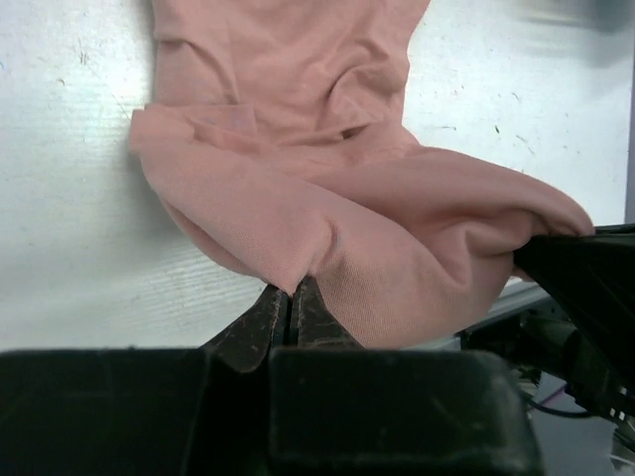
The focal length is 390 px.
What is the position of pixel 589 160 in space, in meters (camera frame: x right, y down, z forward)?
(0.357, -0.104, 0.491)

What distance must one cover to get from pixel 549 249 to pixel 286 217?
0.125m

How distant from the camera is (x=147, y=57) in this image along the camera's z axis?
249mm

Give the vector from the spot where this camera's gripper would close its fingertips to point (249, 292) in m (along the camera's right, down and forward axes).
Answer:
(-0.041, 0.022, 0.152)

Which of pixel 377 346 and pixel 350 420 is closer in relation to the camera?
pixel 350 420

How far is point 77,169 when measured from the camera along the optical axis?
240 millimetres

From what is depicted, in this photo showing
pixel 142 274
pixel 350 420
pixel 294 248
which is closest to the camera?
pixel 350 420

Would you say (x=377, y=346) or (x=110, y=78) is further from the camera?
(x=110, y=78)

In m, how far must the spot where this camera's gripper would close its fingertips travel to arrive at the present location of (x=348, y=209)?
0.040

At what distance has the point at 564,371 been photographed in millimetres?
397

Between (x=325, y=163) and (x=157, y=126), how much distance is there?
0.112 metres

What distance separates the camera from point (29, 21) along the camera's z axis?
220mm

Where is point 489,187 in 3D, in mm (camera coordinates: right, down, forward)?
(85, -26, 184)

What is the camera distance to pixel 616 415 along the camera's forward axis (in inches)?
13.58

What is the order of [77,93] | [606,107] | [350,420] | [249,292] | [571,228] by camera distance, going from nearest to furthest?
1. [350,420]
2. [571,228]
3. [77,93]
4. [249,292]
5. [606,107]

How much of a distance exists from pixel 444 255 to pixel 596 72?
1.538 feet

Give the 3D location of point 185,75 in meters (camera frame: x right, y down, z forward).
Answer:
(-0.077, -0.103, 0.240)

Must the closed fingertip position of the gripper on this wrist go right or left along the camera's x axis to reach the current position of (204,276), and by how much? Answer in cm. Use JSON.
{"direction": "left", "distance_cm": 7.1}

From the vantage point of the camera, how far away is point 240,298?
29.9cm

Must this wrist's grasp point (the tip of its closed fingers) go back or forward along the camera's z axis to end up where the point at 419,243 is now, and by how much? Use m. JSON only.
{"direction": "forward", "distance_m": 0.025}

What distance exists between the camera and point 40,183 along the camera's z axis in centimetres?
23.2

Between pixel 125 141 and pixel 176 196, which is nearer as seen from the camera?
pixel 176 196

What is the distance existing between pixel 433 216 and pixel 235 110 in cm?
14.9

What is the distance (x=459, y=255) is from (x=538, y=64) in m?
0.367

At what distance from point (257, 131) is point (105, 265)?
13.6 cm

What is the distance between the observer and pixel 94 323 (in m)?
0.254

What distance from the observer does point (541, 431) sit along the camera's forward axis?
508mm
